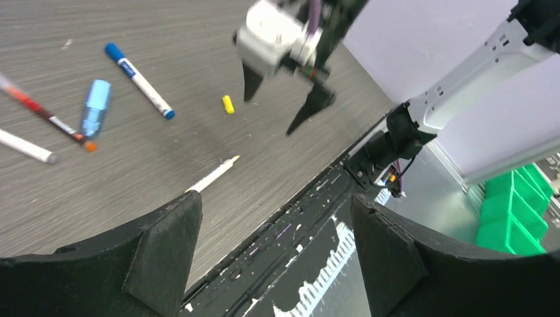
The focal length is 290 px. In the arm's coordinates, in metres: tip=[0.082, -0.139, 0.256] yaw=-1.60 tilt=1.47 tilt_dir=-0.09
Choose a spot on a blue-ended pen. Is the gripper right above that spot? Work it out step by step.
Blue-ended pen: at (113, 52)
Where the gripper would land: (172, 277)
Gap right in the picture ≈ -0.149 m
Gap up in the picture ≈ 0.295 m
Picture right, in the arm's axes = (cos(yaw), sin(yaw)) = (cos(-1.60), sin(-1.60)) = (-0.029, -1.000)
Picture up, in the arm's axes = (-sin(yaw), cos(yaw)) = (1.000, -0.029)
Move = gap right · picture right + gap up · picture up = -0.149 · (-0.029, -1.000) + 0.295 · (1.000, -0.029) = (0.299, 0.140) m
Target = tip + move = (0.082, -0.139) + (0.299, 0.140) = (0.381, 0.001) m
Distance to move = √(0.299² + 0.140²) = 0.330 m
Lined up (within 0.02 m)? 0.330 ≥ 0.02, so no
